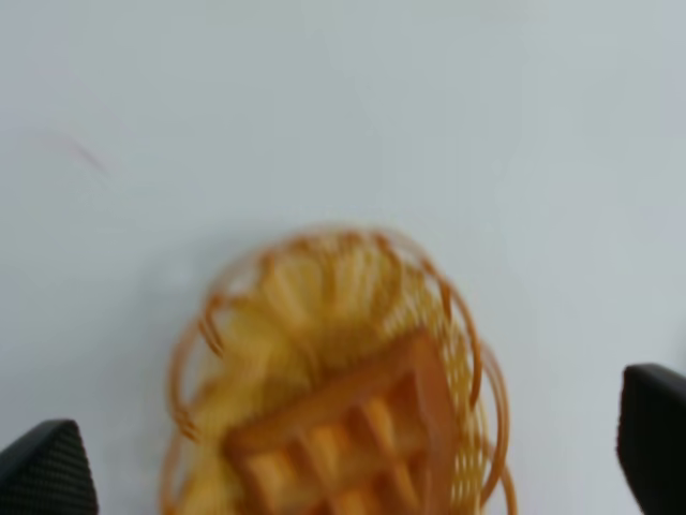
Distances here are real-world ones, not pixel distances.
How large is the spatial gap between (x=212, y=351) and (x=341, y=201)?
0.081 m

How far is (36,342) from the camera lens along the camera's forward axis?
0.257 metres

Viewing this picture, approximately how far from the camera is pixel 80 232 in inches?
10.45

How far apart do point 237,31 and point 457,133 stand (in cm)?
10.4

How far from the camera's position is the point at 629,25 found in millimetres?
296

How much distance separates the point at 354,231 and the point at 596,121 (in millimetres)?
120

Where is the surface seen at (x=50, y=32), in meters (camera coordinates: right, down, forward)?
(-0.126, -0.096, 0.276)

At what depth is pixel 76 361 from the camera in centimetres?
25.7

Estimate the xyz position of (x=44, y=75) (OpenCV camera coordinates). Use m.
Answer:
(-0.127, -0.077, 0.274)

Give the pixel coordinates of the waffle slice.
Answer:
(343, 440)

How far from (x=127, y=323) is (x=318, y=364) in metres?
0.083

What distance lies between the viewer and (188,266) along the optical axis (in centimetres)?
26.6

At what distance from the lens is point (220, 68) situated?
0.914 ft

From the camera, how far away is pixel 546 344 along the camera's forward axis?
0.901 ft

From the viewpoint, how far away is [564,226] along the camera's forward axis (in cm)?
28.3
